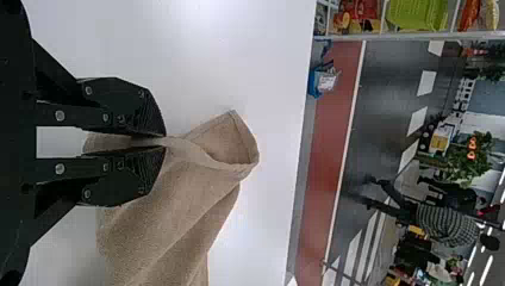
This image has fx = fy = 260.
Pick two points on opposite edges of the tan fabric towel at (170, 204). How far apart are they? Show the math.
Physical span ≈ 17.9 cm
Edge pixels: (99, 214), (236, 196)
Apparent span = √((236 - 99)² + (214 - 196)²) = 138 px
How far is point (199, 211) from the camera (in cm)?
32.2
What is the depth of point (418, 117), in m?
6.191
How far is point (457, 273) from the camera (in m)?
7.026
